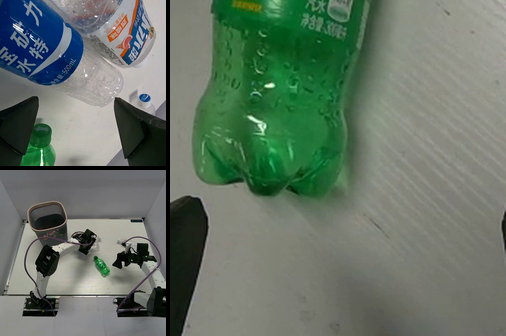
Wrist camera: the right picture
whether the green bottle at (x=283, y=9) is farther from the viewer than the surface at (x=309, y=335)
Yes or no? No.
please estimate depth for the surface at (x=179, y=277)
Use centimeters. About 13.5 centimeters from the camera.
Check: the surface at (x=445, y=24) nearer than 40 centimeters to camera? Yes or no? Yes.
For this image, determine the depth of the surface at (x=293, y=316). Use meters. Its depth is about 0.275 meters.
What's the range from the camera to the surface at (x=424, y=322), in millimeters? I'd estimate 248 millimeters.
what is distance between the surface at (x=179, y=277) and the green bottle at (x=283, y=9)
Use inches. Estimated: 4.3 inches.
